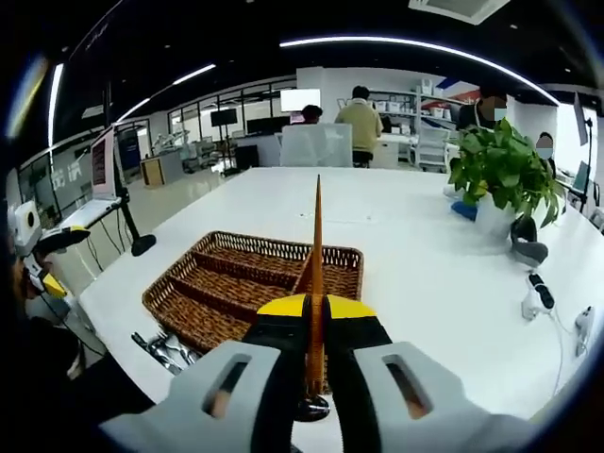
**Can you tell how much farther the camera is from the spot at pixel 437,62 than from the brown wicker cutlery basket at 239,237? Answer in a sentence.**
The spot at pixel 437,62 is 250.2 centimetres farther back.

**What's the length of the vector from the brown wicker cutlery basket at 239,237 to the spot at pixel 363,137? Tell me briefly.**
Best guess: 215.7 centimetres.

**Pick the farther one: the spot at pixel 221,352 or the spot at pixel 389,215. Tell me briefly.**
Farther: the spot at pixel 389,215

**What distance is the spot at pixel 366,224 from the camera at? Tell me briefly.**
54.2 centimetres.

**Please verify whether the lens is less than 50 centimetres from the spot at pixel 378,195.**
No.

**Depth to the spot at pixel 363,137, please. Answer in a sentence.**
It's 220.4 centimetres away.

